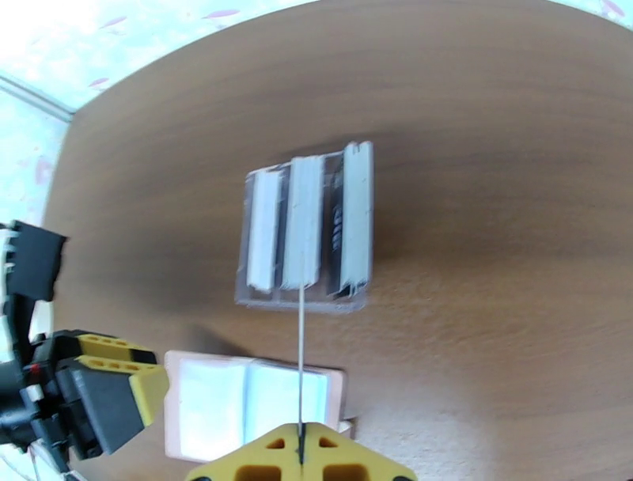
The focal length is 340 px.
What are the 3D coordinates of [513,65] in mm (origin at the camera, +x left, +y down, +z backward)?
(-203, -198, -239)

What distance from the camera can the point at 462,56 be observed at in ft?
0.851

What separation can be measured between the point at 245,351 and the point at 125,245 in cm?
21.7

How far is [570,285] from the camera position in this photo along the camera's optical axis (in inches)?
7.94

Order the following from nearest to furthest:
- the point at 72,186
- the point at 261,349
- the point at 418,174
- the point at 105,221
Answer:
1. the point at 418,174
2. the point at 261,349
3. the point at 105,221
4. the point at 72,186

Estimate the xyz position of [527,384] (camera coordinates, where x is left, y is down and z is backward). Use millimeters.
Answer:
(-167, 95, -203)

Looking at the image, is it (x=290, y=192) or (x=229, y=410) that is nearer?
(x=290, y=192)

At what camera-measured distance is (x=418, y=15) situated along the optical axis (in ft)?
0.931

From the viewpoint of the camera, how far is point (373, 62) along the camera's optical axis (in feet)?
0.956

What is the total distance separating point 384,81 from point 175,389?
37.6 cm

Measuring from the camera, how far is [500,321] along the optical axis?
0.220 m

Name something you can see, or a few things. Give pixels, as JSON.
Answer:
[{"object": "clear rack", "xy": [308, 229]}]

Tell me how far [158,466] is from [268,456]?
355mm

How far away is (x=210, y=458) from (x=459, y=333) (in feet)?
0.868

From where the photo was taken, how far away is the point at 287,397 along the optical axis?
0.264 metres

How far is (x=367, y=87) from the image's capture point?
0.948ft

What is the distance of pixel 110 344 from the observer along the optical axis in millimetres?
193

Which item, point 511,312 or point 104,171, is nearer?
point 511,312
